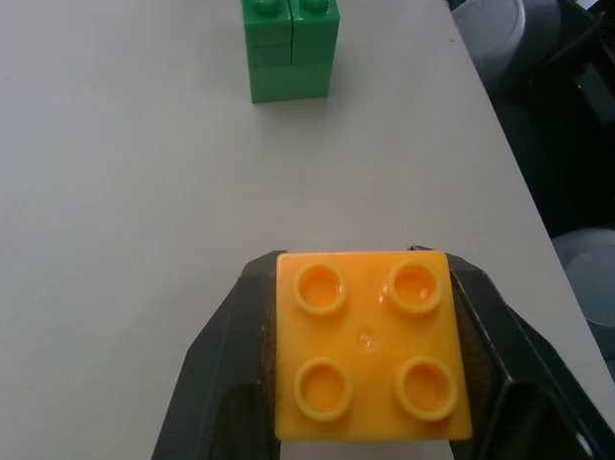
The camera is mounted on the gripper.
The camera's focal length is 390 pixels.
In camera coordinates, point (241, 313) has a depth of 7.1 cm.
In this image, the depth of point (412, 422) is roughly 6.7 cm.
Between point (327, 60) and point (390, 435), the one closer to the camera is point (390, 435).
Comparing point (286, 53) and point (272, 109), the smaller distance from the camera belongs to point (286, 53).
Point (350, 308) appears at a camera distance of 7.2 cm.
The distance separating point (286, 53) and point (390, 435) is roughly 11.3 cm.
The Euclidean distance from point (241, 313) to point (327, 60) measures 9.6 cm.
